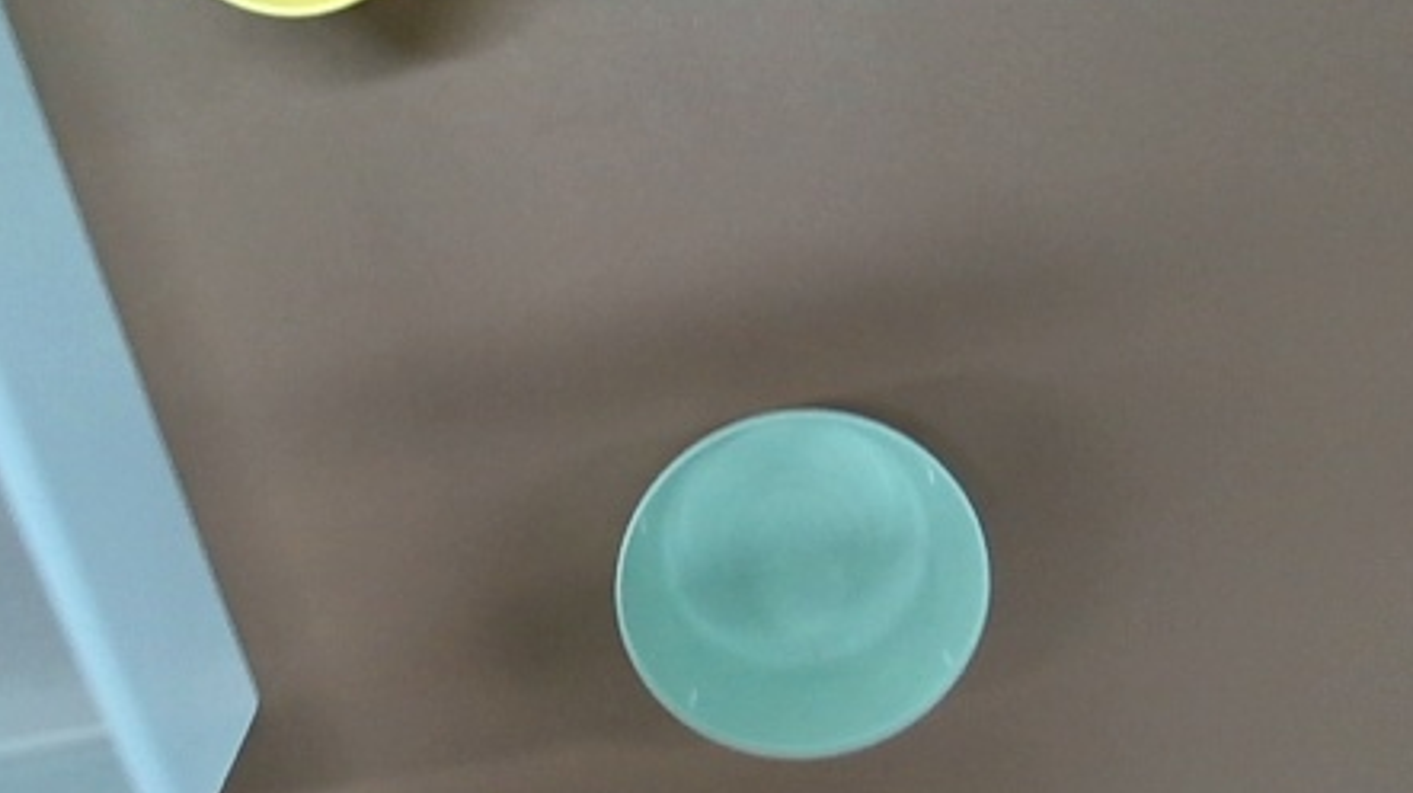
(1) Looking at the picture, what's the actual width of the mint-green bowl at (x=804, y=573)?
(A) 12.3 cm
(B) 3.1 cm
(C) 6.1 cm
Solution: A
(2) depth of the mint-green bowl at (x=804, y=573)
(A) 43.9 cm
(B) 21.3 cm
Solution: A
